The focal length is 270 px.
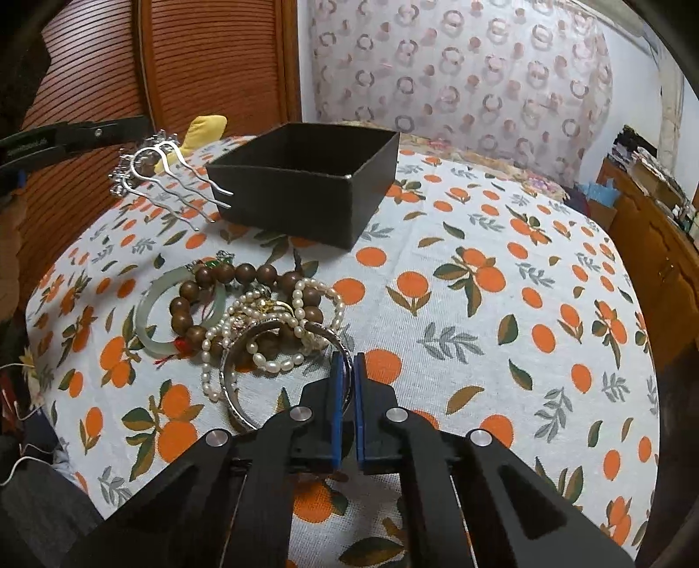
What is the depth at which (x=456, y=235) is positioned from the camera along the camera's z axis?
0.205m

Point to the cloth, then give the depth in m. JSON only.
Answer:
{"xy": [502, 306], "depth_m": 0.158}

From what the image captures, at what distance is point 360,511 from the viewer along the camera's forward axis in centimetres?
8.7

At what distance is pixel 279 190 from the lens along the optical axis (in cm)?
17.2

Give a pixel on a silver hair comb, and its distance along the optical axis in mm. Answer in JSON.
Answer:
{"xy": [161, 148], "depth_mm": 133}

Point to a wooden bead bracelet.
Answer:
[218, 284]

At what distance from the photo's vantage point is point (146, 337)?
0.438 ft

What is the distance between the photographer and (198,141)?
50.7 cm

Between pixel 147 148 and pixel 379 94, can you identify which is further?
pixel 379 94

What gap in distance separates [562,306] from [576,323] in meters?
0.017

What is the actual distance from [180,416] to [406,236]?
0.640 ft

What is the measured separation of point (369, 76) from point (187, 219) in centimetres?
207.3

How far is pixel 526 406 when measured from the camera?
0.373 ft

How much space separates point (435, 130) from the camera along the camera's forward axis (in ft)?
5.471

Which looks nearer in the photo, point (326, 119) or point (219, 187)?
point (219, 187)

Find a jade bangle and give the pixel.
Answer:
(150, 315)

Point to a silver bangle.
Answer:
[244, 376]

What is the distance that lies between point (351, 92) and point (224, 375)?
2267mm

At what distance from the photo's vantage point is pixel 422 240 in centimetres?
19.9

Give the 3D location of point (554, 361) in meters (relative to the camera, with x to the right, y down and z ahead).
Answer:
(0.130, 0.042, 0.129)

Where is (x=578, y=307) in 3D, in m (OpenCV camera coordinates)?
(0.183, 0.010, 0.156)

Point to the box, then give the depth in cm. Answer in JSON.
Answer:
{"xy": [305, 184], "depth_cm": 16.0}

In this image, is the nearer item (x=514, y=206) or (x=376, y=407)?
(x=376, y=407)
